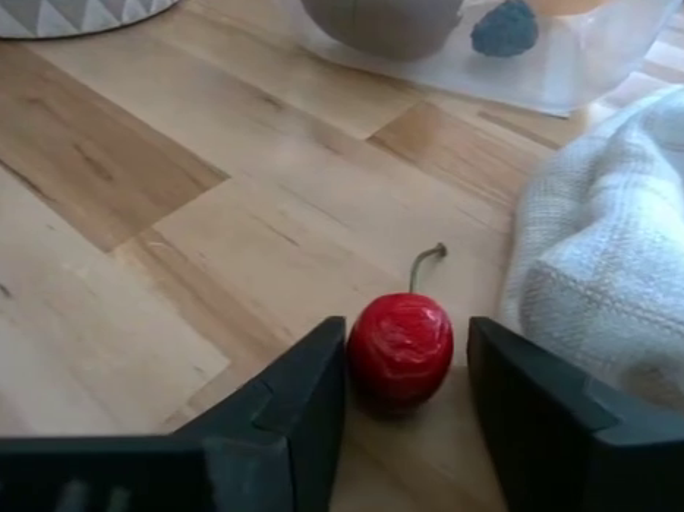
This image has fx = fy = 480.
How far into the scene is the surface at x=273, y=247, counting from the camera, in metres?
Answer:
about 0.131 metres
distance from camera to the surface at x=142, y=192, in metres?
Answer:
about 0.144 metres
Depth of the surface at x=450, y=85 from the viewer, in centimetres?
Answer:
about 19.0 centimetres
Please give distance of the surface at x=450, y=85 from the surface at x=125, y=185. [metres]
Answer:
about 0.127 metres
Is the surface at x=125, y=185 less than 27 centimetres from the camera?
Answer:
yep
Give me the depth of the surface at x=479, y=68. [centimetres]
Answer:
about 18.2 centimetres
